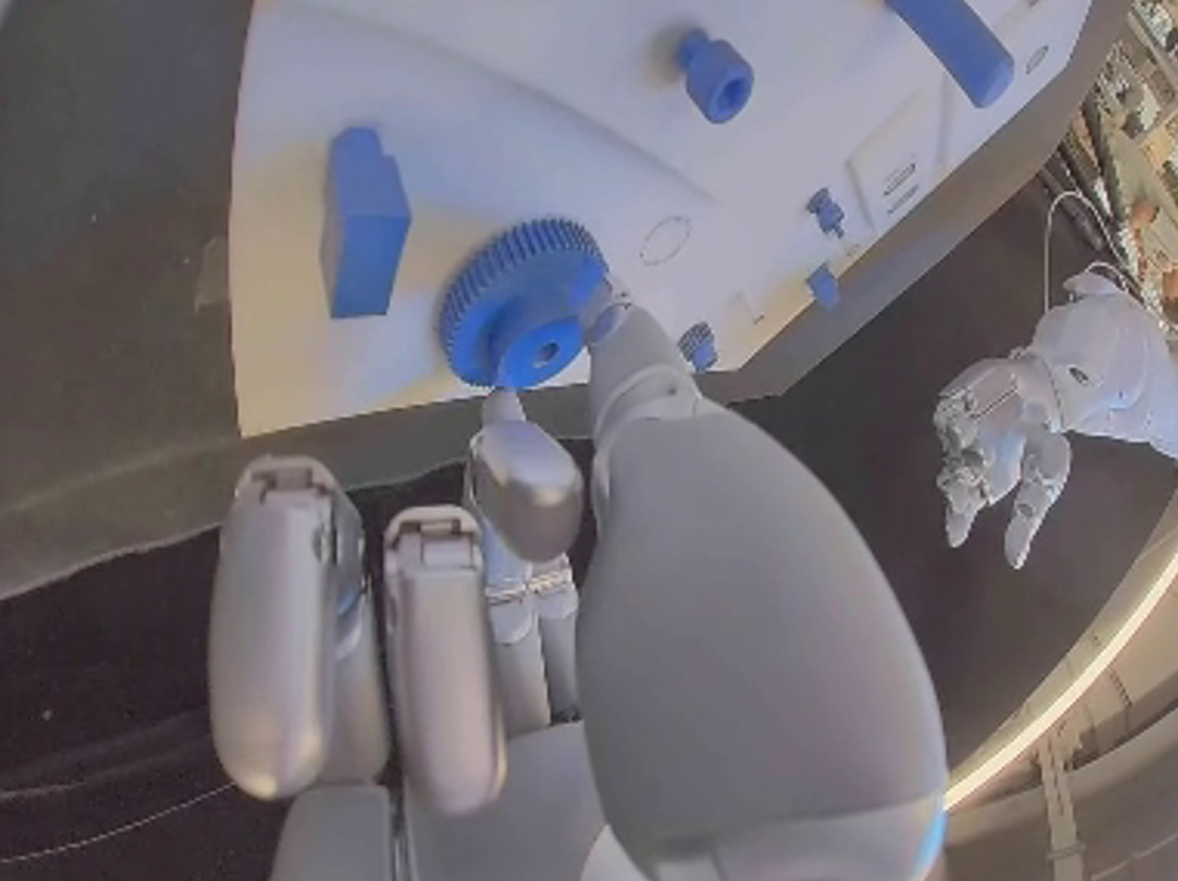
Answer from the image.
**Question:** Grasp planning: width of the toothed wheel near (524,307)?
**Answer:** about 57 millimetres

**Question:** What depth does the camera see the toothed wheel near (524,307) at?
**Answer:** about 118 millimetres

